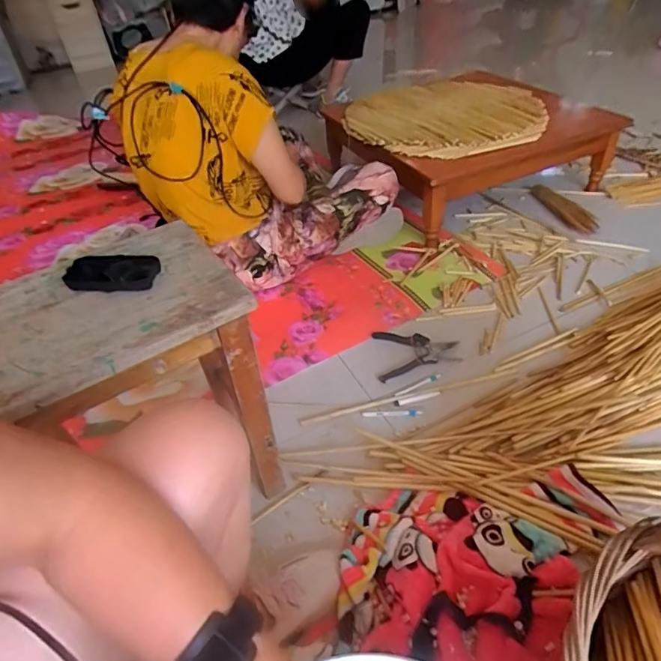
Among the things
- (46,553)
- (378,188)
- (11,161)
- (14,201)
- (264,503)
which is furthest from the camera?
(11,161)

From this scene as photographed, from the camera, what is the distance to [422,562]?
2.298 ft

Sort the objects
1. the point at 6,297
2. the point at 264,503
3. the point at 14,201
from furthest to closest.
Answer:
the point at 14,201 → the point at 264,503 → the point at 6,297

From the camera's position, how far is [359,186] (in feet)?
3.826

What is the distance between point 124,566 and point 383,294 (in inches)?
40.33

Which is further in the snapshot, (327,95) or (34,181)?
(327,95)

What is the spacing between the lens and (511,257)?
1325 millimetres

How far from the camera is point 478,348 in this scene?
1.085 metres

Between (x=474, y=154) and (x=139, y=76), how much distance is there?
84.1cm

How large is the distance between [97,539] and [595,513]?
74.4cm

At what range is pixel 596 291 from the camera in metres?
1.195

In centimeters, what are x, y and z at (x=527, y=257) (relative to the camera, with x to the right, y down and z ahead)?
(54.7, -20.2, 131.9)

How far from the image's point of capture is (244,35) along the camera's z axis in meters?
1.112

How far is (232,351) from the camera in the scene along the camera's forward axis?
604 millimetres

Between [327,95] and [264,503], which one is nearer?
[264,503]

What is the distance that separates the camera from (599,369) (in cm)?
95.3

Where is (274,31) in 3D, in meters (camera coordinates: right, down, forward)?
(-0.241, -1.288, 2.055)

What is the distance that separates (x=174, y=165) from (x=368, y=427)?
72.2 centimetres

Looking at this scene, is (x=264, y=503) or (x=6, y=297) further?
(x=264, y=503)

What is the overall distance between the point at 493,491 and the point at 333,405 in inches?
14.01

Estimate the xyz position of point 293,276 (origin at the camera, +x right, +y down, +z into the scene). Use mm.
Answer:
(-102, -147, 1311)

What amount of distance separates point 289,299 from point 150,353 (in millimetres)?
755

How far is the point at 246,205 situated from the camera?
1.173 m
